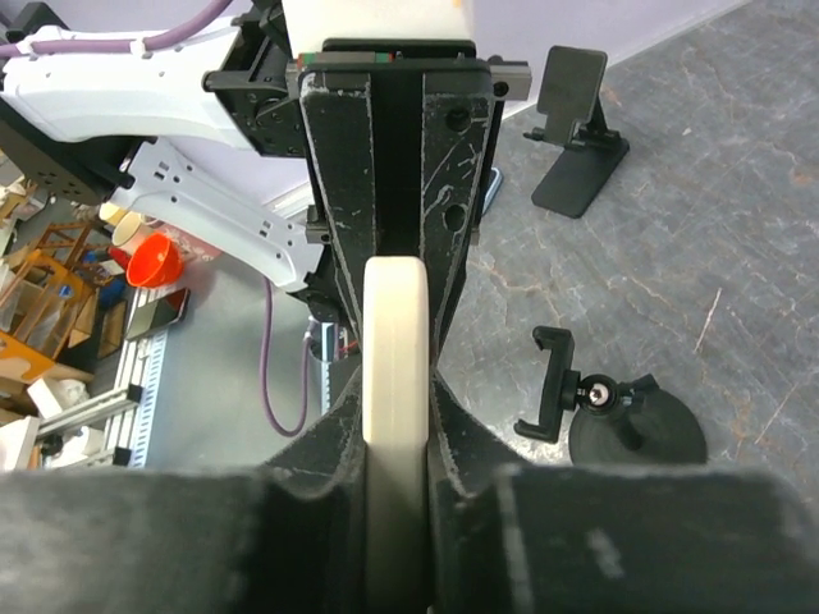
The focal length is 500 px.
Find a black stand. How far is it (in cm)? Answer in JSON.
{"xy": [595, 147], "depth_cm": 59.9}
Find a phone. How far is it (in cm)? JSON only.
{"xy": [163, 312], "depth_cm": 88.5}
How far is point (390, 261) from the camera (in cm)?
10.1
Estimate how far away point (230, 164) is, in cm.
81.7
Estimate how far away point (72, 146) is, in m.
0.378
